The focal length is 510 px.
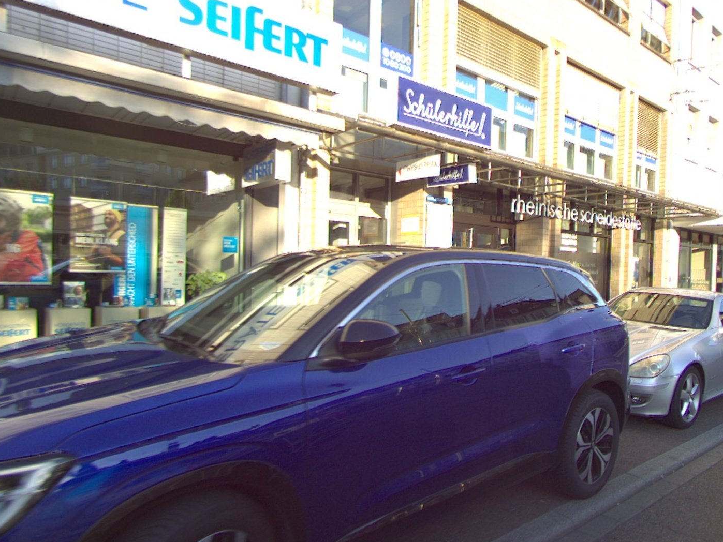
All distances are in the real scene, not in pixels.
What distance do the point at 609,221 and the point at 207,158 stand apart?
10136 millimetres

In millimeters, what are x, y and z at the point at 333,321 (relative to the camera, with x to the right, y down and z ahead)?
(-200, 368, 3859)

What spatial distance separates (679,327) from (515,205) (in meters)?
5.96

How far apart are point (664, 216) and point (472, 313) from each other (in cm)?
1546

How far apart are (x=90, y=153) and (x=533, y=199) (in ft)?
27.4

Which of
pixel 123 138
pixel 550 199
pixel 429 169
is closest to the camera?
pixel 123 138

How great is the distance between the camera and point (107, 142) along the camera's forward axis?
721cm

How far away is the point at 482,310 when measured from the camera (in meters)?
2.85

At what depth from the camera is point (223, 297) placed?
10.5 feet

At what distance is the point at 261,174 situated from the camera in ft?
21.9

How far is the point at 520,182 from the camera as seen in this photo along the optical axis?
1121cm

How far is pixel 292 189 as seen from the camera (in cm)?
767

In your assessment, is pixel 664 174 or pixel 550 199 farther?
pixel 664 174

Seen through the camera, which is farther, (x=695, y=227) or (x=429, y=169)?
(x=695, y=227)

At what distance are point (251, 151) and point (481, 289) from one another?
4.82 metres

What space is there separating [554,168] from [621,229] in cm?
546

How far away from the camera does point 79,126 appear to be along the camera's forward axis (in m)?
6.06

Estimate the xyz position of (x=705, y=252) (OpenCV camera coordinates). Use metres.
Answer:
(12.69, -0.67, 18.00)

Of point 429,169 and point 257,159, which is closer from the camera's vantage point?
point 257,159

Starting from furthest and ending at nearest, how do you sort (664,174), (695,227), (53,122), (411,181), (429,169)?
(695,227), (664,174), (411,181), (429,169), (53,122)

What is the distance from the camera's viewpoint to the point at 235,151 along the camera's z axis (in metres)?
7.10

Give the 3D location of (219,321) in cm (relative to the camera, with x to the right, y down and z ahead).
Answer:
(-71, 24, 263)

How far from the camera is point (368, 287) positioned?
2.28m
